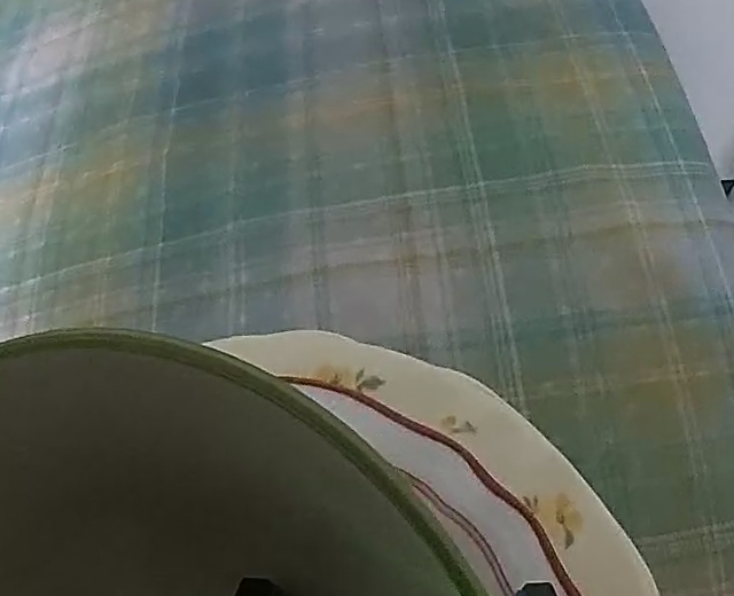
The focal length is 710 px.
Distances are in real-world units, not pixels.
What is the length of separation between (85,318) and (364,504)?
0.215 metres

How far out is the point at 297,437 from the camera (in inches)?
3.12

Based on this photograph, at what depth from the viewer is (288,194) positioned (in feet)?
0.868

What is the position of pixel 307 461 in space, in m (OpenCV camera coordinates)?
(-0.007, 0.019, 0.081)

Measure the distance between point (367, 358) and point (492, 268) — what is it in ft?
0.237

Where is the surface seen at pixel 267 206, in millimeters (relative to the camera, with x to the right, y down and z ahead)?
(-37, -35, 264)

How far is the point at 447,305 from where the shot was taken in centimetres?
23.0

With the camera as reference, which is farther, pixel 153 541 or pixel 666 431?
pixel 666 431

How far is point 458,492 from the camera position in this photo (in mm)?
151

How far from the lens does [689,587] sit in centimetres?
17.4

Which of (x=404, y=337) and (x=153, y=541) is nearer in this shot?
(x=153, y=541)

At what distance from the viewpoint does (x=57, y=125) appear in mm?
320

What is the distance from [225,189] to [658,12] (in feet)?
1.987

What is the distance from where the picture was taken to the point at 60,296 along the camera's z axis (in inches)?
10.56

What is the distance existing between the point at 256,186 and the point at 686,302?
16.2 centimetres

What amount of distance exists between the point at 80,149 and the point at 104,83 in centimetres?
4.3

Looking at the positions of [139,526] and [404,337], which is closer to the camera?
[139,526]

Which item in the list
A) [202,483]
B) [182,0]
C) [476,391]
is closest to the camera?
[202,483]

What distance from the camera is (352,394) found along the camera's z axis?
167 mm

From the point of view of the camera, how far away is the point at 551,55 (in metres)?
0.274

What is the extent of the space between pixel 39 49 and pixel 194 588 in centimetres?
35.0

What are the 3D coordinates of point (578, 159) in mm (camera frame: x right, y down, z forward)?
(76, -52, 247)

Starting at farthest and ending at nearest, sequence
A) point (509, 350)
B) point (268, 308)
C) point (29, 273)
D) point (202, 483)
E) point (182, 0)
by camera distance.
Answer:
1. point (182, 0)
2. point (29, 273)
3. point (268, 308)
4. point (509, 350)
5. point (202, 483)
